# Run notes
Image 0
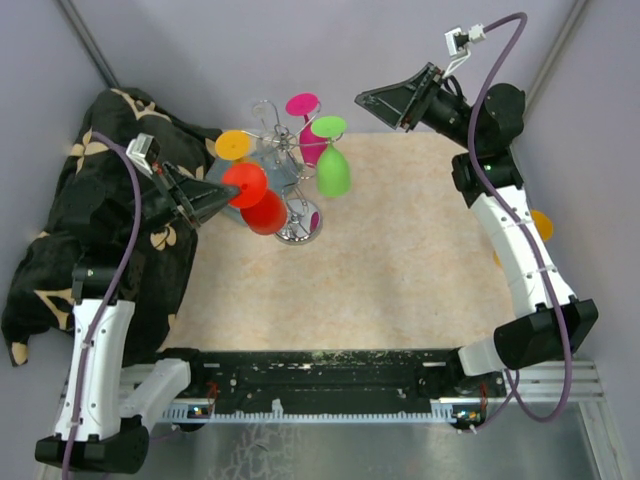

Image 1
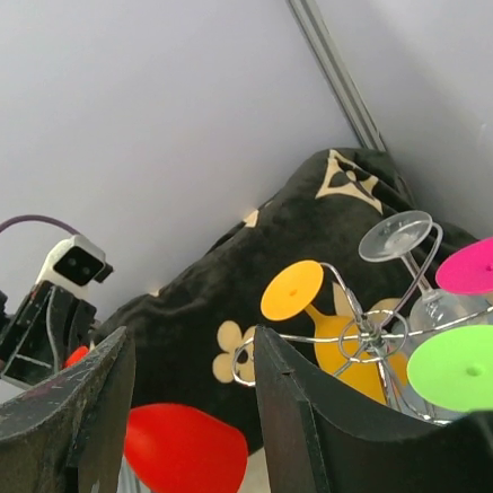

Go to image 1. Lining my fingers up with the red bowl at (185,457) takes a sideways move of 14 millimetres to the left.
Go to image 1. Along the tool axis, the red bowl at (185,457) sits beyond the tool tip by 36 millimetres.
